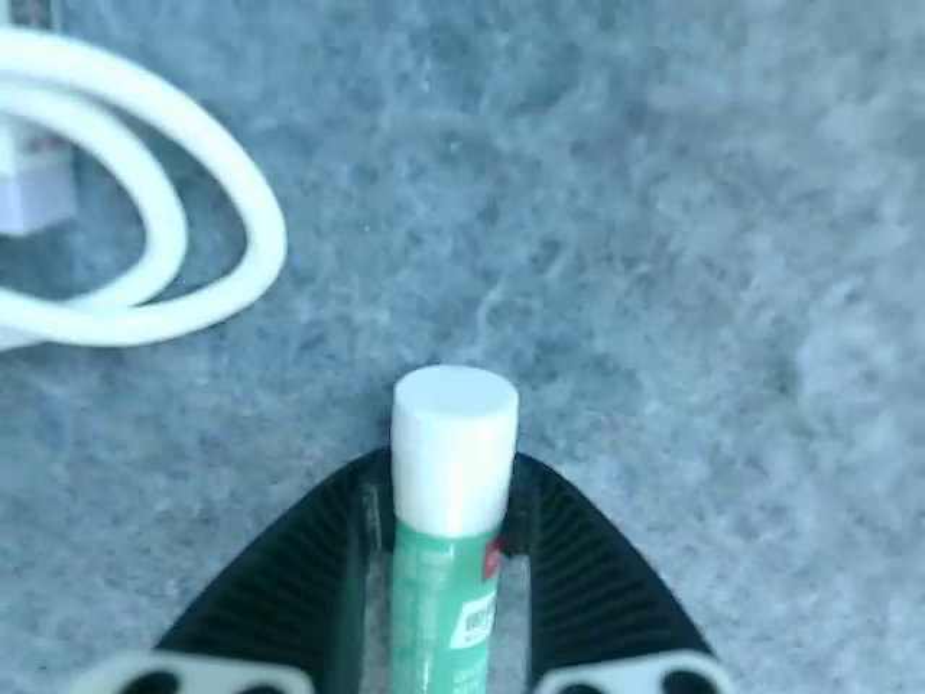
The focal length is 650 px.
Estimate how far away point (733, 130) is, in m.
0.100
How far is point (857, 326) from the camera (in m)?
0.112
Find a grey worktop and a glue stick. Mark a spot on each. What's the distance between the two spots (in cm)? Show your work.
Grey worktop: at (695, 217), depth: about 10.5 cm
Glue stick: at (454, 434), depth: about 10.7 cm
Gap across the image: about 5.2 cm
Depth gap = 10.7 - 10.5 = 0.2 cm
Straight-line distance = sqrt(gap across the image^2 + depth gap^2) = sqrt(5.2^2 + 0.2^2) = 5.2 cm
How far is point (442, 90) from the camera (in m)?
0.099
